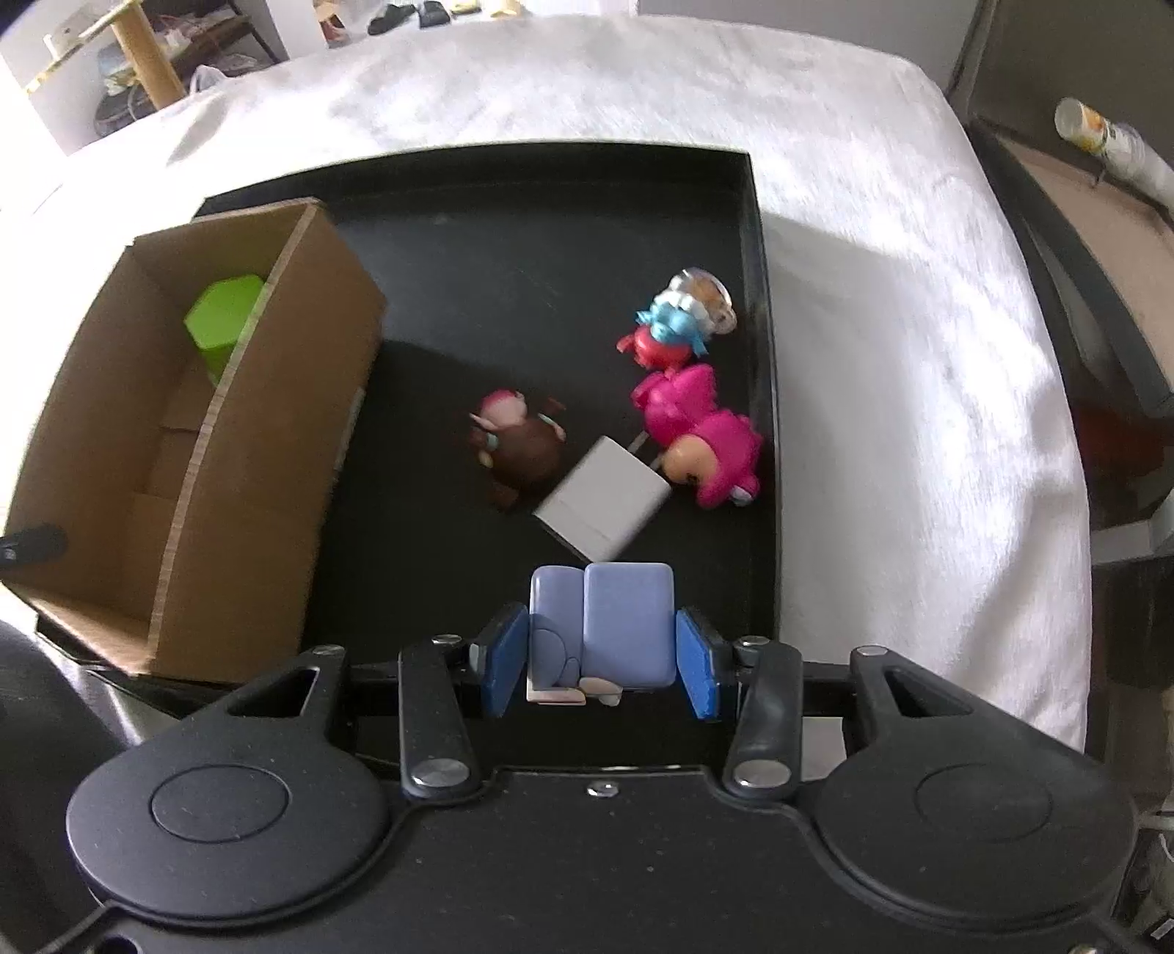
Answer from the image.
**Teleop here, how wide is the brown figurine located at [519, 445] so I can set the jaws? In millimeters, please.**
36 millimeters

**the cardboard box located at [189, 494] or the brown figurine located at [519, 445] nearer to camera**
the cardboard box

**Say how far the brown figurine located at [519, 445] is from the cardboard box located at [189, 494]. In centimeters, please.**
13.4 centimeters

